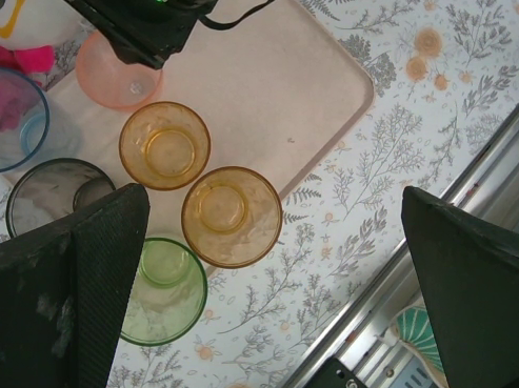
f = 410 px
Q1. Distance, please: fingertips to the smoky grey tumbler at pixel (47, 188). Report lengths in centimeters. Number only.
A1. 29.9

